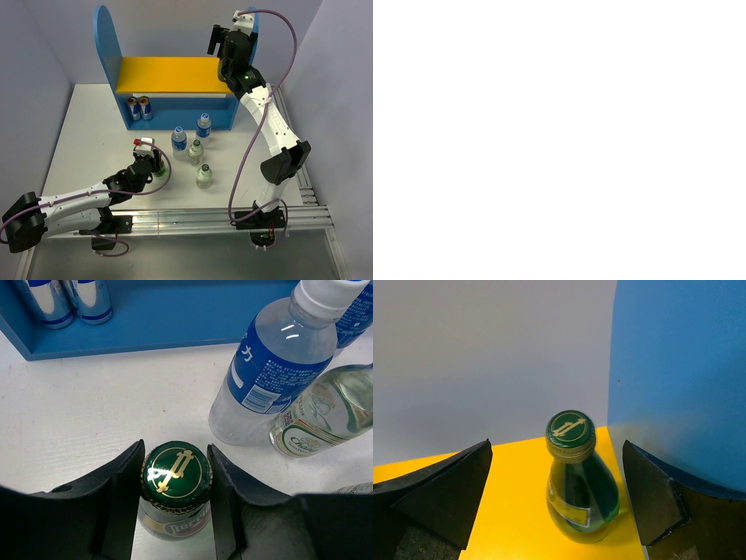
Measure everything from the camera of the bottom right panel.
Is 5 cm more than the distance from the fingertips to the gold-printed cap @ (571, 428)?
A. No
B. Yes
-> B.
